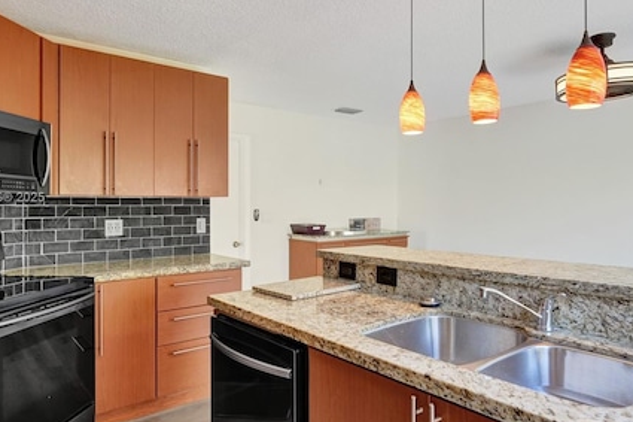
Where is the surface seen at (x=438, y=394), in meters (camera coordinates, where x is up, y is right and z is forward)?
(-0.43, 0.29, 1.09)

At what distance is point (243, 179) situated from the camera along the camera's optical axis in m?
4.67

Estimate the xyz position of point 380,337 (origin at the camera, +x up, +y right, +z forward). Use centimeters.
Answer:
(-43, 22, 156)

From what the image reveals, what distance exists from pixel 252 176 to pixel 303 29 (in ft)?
7.44

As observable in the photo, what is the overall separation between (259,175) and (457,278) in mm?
3314

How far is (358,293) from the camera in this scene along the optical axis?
2083mm

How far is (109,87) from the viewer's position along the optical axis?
113 inches

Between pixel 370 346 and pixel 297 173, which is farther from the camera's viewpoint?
pixel 297 173

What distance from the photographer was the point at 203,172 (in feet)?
10.9

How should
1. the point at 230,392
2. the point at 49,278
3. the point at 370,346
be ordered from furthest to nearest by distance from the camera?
1. the point at 49,278
2. the point at 230,392
3. the point at 370,346

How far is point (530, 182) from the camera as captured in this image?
16.1 ft

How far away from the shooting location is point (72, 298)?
7.89ft

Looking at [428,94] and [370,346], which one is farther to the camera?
[428,94]

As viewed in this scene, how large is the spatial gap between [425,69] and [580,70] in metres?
2.10

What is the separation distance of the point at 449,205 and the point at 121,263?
397 centimetres

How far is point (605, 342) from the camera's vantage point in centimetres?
134

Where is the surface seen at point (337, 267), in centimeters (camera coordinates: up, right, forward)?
(-29, 11, 235)

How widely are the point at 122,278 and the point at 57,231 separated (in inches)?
26.2

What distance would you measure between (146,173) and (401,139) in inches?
160

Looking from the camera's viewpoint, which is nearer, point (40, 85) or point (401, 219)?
point (40, 85)

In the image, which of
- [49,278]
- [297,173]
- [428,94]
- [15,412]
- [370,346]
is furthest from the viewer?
[297,173]

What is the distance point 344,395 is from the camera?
1.37m

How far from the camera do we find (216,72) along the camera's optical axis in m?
3.56
